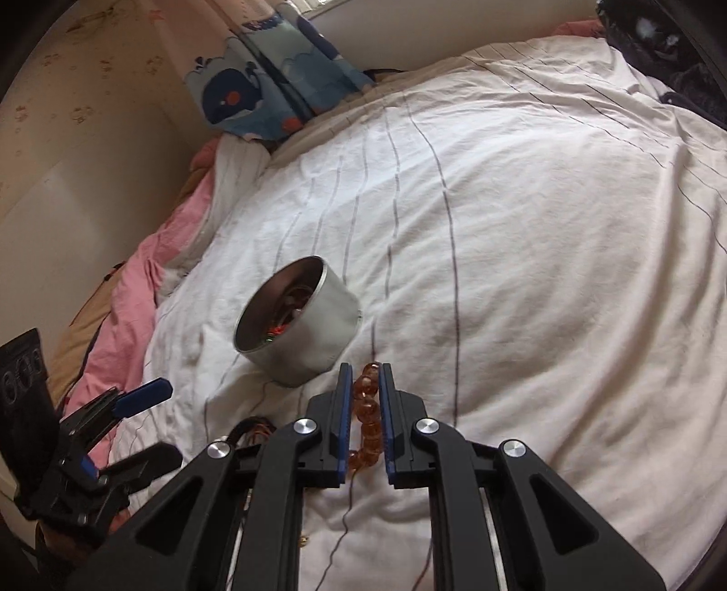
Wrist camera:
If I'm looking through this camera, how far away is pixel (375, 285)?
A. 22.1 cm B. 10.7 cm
A
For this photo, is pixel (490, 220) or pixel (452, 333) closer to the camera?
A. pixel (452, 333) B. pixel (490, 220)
A
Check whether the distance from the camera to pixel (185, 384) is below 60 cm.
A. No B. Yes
B
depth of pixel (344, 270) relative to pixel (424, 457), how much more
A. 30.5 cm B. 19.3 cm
B
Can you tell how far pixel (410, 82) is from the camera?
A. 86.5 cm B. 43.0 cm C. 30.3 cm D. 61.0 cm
D
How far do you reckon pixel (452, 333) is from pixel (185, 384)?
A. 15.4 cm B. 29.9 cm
B
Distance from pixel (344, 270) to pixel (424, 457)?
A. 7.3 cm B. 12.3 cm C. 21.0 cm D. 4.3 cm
C
